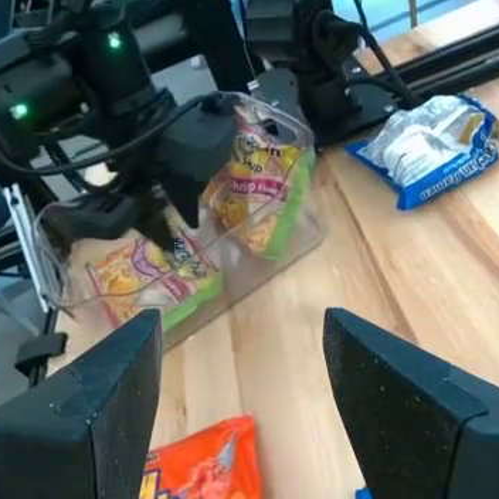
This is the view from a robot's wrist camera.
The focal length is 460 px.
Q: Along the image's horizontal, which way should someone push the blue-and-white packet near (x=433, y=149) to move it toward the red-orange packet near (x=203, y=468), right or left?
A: left
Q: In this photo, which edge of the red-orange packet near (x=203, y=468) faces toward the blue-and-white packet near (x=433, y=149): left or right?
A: right
